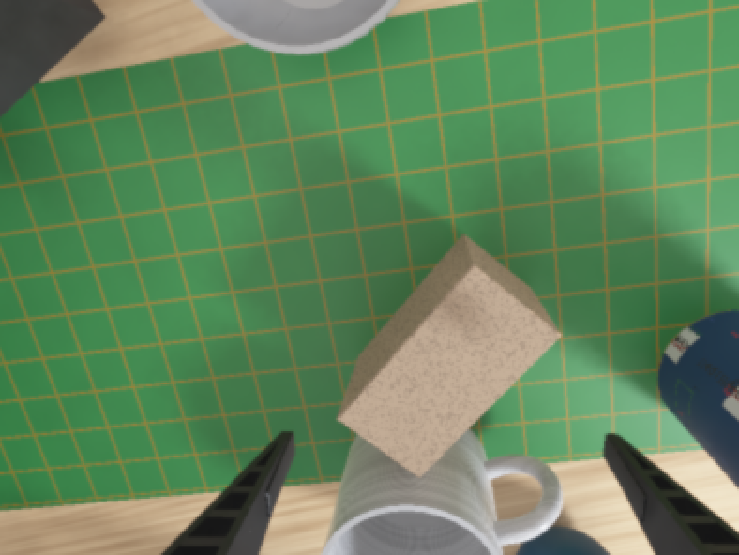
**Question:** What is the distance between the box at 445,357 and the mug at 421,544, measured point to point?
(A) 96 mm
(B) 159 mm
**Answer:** B

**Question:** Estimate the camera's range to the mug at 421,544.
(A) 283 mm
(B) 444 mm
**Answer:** A

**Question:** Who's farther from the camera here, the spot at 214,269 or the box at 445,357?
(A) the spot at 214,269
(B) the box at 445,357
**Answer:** A

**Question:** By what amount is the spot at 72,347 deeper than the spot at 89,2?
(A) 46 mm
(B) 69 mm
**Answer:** B

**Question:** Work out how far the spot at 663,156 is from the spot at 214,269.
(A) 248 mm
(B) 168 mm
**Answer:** A

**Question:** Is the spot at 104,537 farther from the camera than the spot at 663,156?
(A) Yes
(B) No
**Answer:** A

